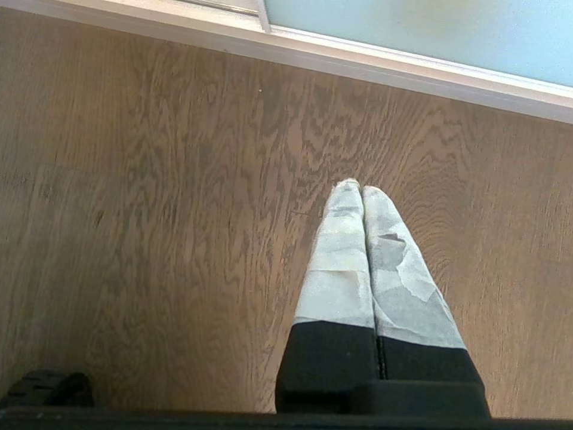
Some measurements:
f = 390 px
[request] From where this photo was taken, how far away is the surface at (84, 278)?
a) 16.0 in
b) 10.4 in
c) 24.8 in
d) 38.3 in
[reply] c
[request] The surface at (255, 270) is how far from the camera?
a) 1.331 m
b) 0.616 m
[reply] b
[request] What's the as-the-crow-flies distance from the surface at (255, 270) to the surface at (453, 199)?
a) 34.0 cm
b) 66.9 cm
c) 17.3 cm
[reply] a
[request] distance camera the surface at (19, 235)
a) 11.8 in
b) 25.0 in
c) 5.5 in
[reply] b
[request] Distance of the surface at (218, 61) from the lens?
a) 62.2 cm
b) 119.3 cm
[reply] a
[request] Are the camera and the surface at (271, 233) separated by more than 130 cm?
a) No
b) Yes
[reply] a
